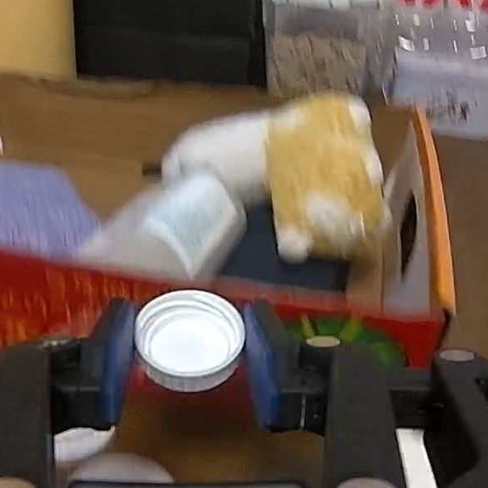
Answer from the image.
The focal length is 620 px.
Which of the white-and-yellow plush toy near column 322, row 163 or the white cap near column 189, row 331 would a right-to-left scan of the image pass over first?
the white-and-yellow plush toy
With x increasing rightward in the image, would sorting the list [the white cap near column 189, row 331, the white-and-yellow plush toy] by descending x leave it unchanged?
no
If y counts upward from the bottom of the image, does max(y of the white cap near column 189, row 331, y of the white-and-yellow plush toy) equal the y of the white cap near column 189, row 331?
no
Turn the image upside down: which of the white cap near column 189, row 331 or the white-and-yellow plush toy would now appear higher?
the white cap
